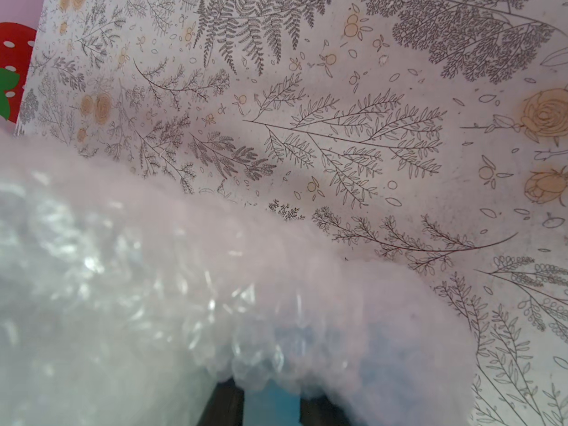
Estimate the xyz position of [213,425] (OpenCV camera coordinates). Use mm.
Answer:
(-16, 45, 69)

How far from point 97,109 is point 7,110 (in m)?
0.32

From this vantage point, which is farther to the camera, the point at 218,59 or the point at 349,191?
the point at 218,59

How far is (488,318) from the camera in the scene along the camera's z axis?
0.20m

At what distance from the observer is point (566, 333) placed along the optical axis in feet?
0.59

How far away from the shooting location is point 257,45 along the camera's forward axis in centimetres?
28.5

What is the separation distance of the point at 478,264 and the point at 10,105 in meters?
0.77

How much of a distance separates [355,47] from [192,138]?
0.582 ft

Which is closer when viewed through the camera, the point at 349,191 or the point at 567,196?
the point at 567,196

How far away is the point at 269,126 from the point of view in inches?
10.83

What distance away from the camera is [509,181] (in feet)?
0.64

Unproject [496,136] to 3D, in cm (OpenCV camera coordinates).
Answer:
(13.2, -4.4, 19.8)

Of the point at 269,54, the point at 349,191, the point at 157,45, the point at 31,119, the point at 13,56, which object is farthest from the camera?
the point at 13,56

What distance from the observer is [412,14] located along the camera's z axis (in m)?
0.22

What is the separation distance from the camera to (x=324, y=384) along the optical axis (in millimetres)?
85

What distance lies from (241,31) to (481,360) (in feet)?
1.03

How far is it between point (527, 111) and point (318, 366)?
19.2 centimetres

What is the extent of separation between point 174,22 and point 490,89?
316mm

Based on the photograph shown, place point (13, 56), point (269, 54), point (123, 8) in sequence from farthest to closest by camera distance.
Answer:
1. point (13, 56)
2. point (123, 8)
3. point (269, 54)

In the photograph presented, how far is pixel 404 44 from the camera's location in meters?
0.23

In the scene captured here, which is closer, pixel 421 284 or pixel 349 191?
pixel 421 284

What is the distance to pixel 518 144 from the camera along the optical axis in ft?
0.63

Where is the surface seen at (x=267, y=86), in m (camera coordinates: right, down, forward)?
(-0.015, -0.107, 0.278)
